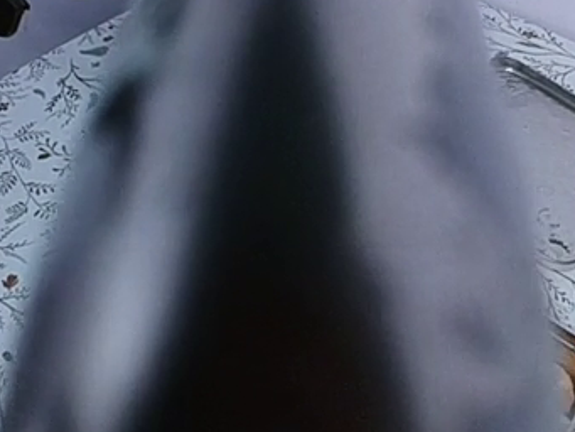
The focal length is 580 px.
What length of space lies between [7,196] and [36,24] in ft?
0.927

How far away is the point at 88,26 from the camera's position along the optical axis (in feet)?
2.156

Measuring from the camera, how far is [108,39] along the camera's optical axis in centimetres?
57.1

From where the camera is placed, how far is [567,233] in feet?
1.228

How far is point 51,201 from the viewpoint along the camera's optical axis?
0.417m

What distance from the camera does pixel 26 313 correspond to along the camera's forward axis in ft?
1.145

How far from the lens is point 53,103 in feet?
1.642

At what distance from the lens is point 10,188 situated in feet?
1.405

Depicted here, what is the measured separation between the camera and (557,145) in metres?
0.436

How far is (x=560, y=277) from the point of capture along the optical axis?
0.352 meters

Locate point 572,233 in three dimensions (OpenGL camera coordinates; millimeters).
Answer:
(202, -14, -374)

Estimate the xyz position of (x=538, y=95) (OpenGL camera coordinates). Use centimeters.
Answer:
(22.9, 10.8, -48.1)

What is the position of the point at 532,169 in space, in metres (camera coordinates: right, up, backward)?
(0.190, 0.035, -0.419)
